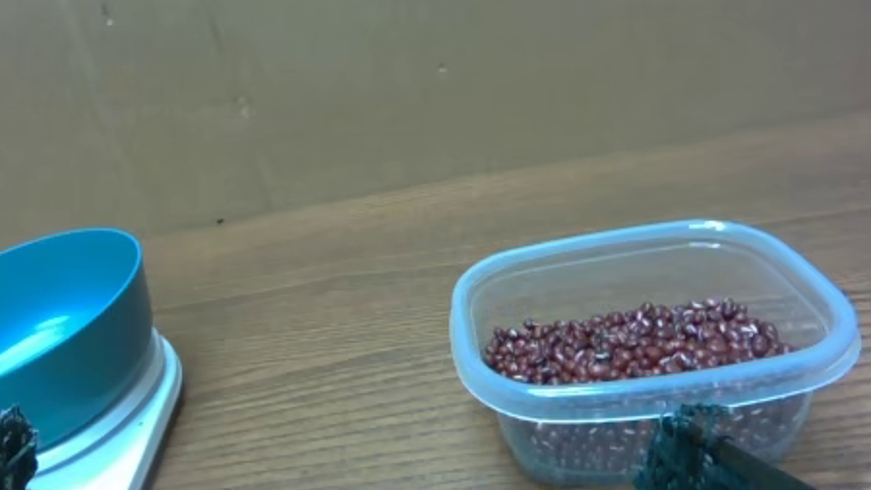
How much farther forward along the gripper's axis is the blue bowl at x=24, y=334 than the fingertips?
The blue bowl at x=24, y=334: 29 centimeters.
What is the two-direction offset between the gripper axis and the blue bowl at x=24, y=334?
Move the gripper 22 centimeters to the left and 18 centimeters down.
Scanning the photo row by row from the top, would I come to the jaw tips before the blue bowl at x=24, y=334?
No.
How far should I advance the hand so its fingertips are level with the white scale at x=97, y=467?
18 centimeters more.
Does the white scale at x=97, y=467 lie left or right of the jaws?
Left, I think.
